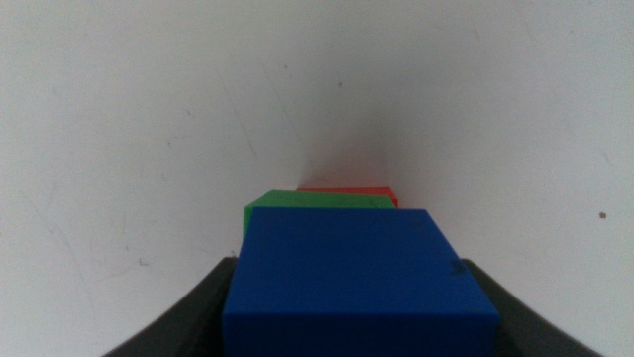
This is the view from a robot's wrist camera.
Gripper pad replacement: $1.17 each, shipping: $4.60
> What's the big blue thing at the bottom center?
A blue block
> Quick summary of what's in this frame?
A blue block sits between dark gripper fingers, with a green block and a red block partly hidden beneath it, over a scuffed white surface.
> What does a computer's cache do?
It keeps frequently used data close at hand so it can be accessed faster.
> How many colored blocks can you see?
Three colored blocks are visible.
> how far away is the blue cube seen at (357, 283) from the camera in this shot
In inches, please. Just the number.
4.1
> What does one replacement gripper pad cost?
Each replacement gripper pad costs $1.17.
> Give the 3D distance separating the point at (562, 309) and the blue cube seen at (357, 283). In inches, please. Just the number.
7.3
